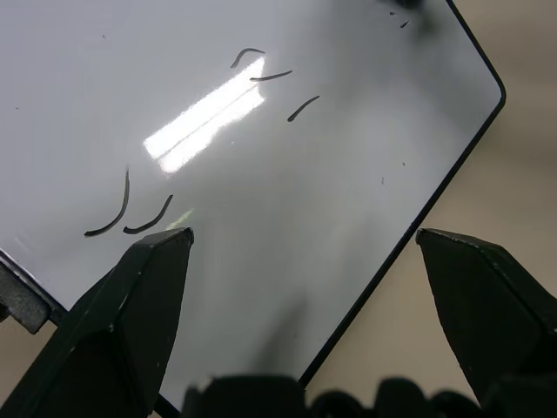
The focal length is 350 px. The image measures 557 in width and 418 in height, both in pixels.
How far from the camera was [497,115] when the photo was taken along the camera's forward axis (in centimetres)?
24.6

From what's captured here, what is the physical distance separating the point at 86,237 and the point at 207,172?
52 millimetres

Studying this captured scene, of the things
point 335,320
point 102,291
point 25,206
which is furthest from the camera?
point 335,320

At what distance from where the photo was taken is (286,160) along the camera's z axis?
0.163 meters

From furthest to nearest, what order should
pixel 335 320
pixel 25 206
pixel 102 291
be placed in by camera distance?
pixel 335 320
pixel 25 206
pixel 102 291

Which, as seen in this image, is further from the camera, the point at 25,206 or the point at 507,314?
the point at 25,206

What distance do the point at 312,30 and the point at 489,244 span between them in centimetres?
14.7

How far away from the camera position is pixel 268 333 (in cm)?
14.2

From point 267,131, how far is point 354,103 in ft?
0.183

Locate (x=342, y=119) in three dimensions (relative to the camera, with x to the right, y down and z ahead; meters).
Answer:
(0.034, -0.048, 0.180)

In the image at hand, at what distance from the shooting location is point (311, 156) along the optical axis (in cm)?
16.9

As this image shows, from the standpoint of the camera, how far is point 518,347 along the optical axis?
64mm

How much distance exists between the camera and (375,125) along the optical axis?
0.617 ft

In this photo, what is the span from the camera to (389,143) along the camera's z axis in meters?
0.190

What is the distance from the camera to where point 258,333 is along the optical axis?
140mm

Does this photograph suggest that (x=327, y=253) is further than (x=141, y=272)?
Yes

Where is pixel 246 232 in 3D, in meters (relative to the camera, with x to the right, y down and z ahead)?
(-0.013, 0.010, 0.147)

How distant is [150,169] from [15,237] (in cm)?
4.9

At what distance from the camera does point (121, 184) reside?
0.127 metres

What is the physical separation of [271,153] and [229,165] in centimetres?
2.2

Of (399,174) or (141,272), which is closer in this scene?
(141,272)

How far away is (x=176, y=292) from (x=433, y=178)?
16.7cm

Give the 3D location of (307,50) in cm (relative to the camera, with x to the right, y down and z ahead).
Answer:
(1.6, -8.3, 17.6)
